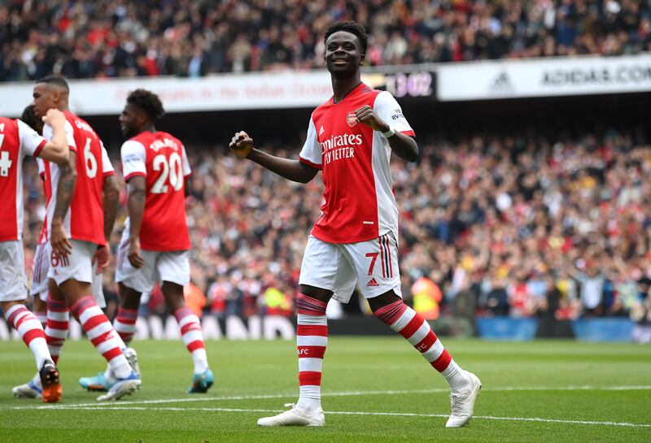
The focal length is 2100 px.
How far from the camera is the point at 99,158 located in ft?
55.8

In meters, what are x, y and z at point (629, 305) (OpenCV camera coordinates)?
(6.17, 1.70, 42.66)

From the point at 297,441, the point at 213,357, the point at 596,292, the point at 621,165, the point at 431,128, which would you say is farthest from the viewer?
the point at 431,128

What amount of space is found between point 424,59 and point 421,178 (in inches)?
131

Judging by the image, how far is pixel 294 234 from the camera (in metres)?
54.3

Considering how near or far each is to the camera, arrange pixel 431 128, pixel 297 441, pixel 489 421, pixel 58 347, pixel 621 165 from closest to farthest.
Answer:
pixel 297 441
pixel 489 421
pixel 58 347
pixel 621 165
pixel 431 128

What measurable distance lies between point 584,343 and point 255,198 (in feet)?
66.0

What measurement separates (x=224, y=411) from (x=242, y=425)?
1754mm

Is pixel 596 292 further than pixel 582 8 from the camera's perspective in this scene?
No

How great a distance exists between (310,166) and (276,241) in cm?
4123

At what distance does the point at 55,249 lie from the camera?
1545cm

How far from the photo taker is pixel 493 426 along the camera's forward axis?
12992 millimetres

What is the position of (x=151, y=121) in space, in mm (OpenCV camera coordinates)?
(-1541, -888, 18641)

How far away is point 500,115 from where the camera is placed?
60875 mm

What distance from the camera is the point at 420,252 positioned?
4941 cm

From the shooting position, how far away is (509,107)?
60.2 metres

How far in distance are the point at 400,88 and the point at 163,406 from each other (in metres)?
41.0

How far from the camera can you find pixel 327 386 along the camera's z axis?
19812mm

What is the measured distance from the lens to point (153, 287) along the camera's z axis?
18734 mm

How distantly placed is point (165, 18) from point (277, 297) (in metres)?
17.7

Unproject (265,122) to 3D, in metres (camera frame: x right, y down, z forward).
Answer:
(-1.91, -3.16, 66.94)

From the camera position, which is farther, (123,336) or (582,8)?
(582,8)

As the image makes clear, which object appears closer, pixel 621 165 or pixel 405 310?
pixel 405 310
